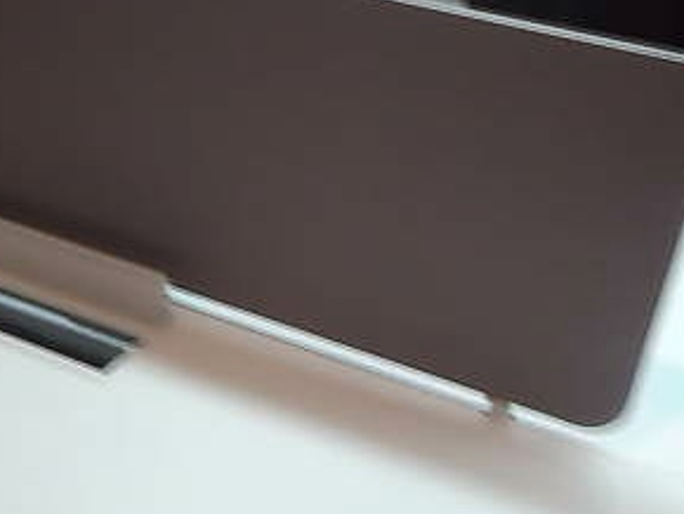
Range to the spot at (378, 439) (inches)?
35.4in.
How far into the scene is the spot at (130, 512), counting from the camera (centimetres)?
77.8cm.
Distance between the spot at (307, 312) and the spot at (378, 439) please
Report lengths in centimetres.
14.3cm.
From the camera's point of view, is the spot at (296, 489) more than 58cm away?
Yep.
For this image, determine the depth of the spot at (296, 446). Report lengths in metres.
0.877m.
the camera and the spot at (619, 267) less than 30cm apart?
Nope.
